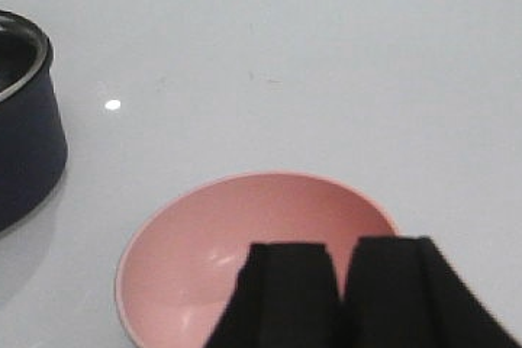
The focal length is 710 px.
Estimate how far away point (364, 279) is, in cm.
10.2
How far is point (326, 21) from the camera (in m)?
0.686
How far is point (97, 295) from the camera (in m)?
0.396
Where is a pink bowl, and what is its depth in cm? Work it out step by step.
Location: (181, 261)
Endpoints: (121, 318), (354, 190)
Apparent size = √((354 - 121)² + (318 - 190)²) = 266 px
True size ≈ 13.4 cm
Distance = focal length · true size / apparent size = 710 · 13.4 / 266 = 35.8 cm
